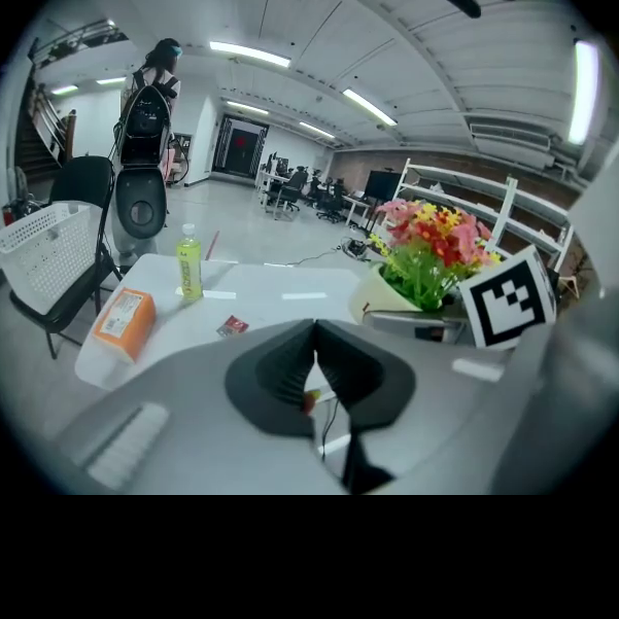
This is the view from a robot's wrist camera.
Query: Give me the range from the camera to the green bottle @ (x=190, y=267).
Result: 0.34 meters
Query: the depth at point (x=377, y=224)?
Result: 3.80 meters
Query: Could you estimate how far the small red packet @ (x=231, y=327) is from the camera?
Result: 0.36 meters
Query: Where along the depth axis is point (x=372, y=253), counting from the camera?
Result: 2.61 meters
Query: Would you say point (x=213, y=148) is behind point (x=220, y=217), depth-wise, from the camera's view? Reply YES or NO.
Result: YES
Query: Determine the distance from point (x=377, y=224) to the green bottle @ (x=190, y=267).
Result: 4.08 meters
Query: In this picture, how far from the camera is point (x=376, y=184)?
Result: 3.61 meters
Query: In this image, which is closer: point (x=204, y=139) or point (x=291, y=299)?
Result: Point (x=291, y=299)
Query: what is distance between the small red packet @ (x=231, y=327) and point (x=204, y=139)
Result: 5.15 meters
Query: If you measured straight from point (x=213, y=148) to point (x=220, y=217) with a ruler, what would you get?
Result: 4.22 meters
